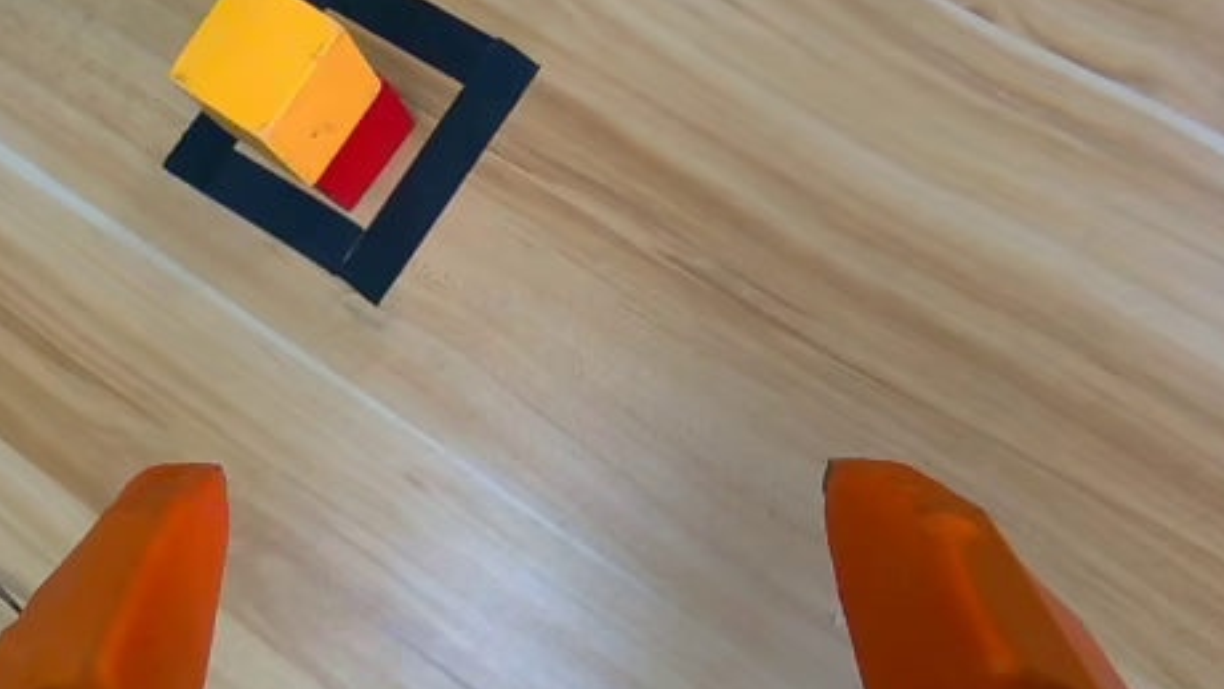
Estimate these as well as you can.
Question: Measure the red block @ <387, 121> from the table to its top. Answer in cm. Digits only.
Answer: 3.0

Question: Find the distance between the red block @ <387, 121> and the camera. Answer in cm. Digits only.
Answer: 35.3

